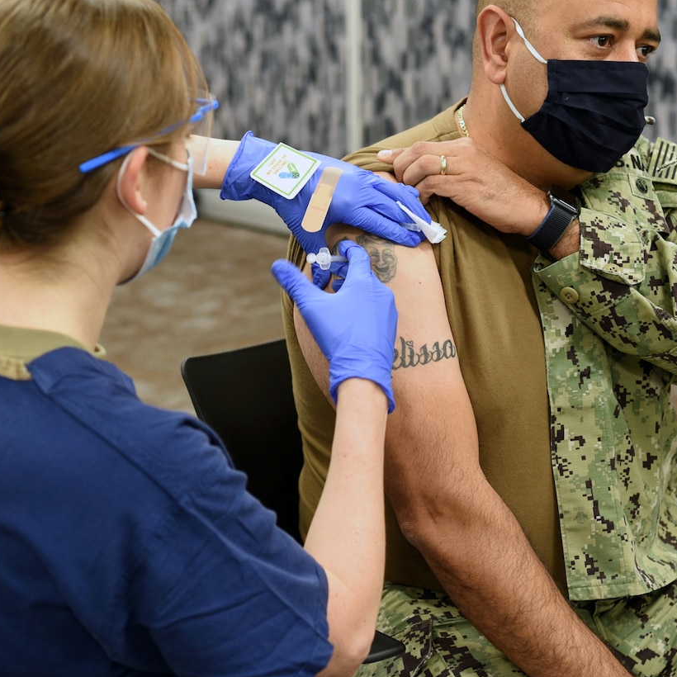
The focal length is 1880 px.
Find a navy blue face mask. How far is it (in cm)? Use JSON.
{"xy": [587, 110], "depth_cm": 183.2}
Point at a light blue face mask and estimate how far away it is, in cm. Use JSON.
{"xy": [172, 229], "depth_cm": 145.3}
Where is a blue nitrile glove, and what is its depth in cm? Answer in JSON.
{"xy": [345, 204], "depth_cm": 172.1}
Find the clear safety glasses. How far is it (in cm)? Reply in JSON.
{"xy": [167, 129], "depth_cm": 139.5}
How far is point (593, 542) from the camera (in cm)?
178.4
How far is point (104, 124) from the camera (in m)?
1.359
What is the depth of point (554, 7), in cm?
183.0
